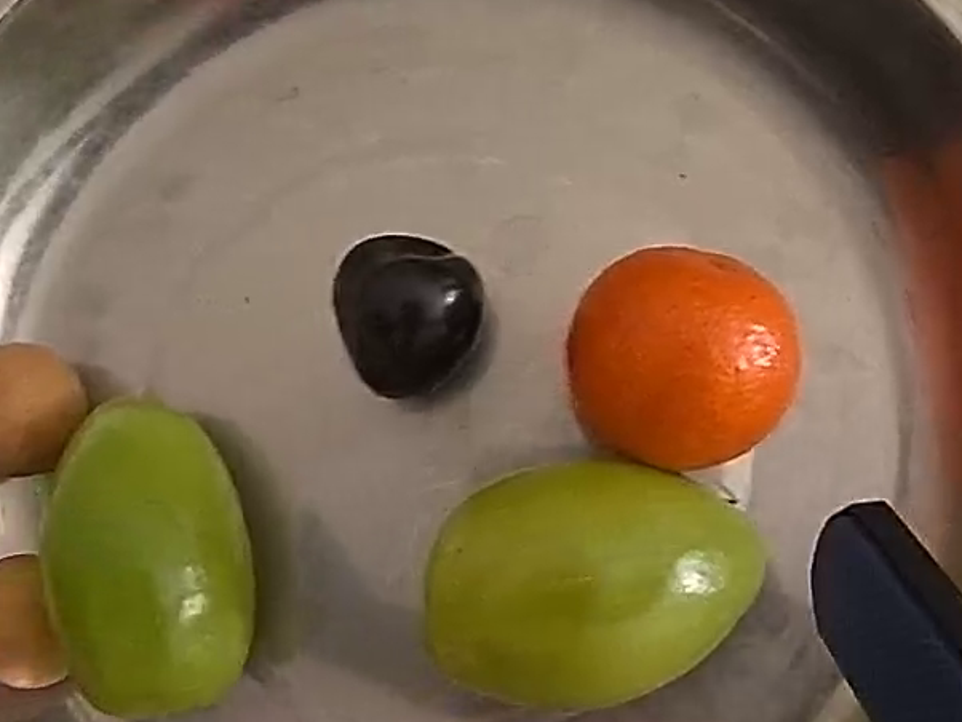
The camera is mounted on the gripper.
<question>If you cut the photo vertically between the orange @ <684, 360> and the dark plum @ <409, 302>, would the dark plum be on the right-hand piece?</question>
<answer>no</answer>
<question>A hand sweeping in sideways from the right side of the frame would come level with which one first, the dark plum or the orange @ <684, 360>?</question>
<answer>the orange</answer>
<question>Turning the photo upside down by flipping it top to bottom, on which side would the small brown fruit @ <18, 396> appear, left or right?</question>
<answer>left</answer>
<question>Which side, right or left, should the arm veer to avoid clipping the small brown fruit @ <18, 396>?</question>
<answer>right</answer>
